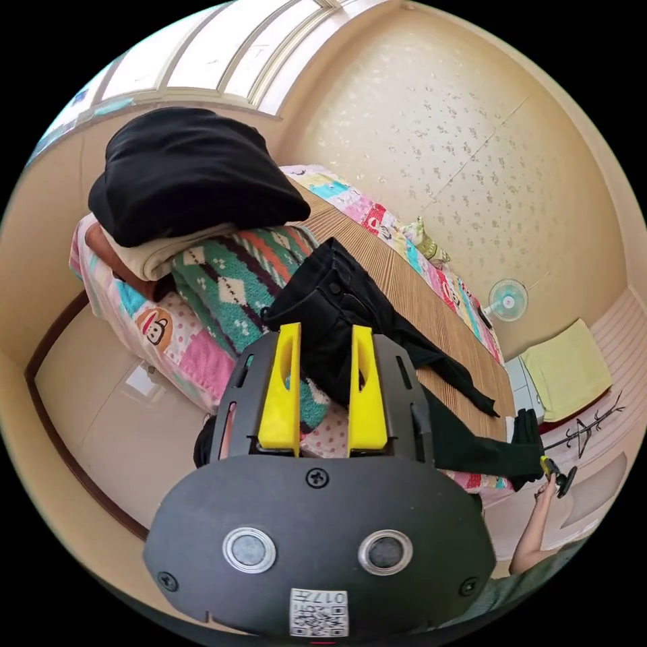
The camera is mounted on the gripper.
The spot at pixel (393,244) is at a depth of 99 centimeters.
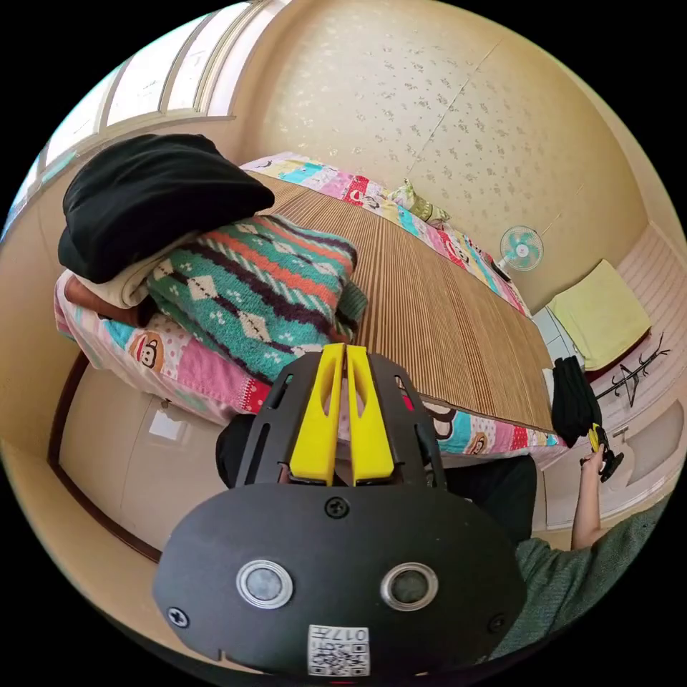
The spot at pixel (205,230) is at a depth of 27 centimeters.
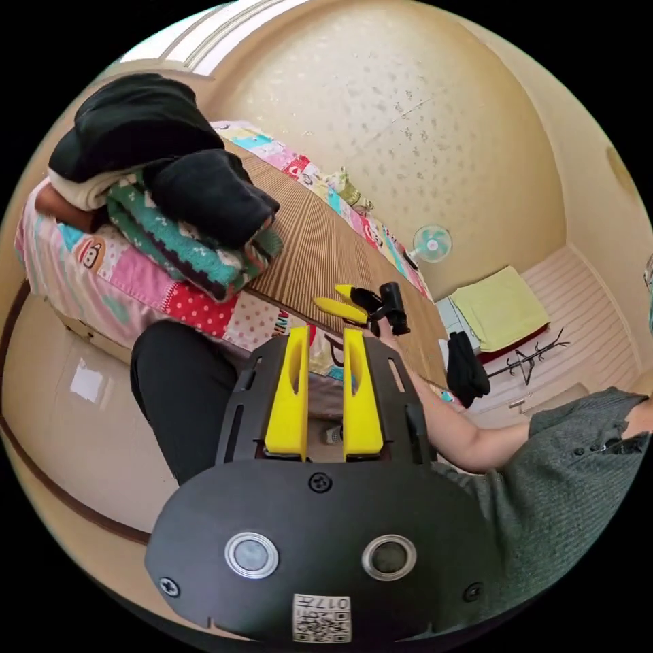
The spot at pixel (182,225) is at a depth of 19 centimeters.
